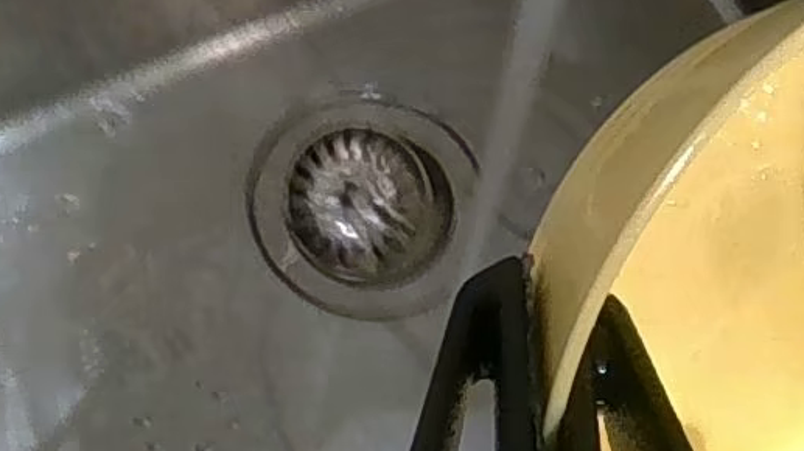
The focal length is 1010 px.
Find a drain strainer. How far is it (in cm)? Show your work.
Pixel: (361, 176)
Edge pixels: (251, 179), (455, 229)
Size in the image = sqrt((455 - 251)**2 + (229 - 179)**2) = 210 px
Physical size ~ 10.1 cm
Depth = focal length * physical size / size in the image = 1010 * 10.1 / 210 = 48.6 cm
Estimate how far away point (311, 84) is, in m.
0.497
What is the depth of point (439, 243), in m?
0.490
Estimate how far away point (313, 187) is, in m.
0.486
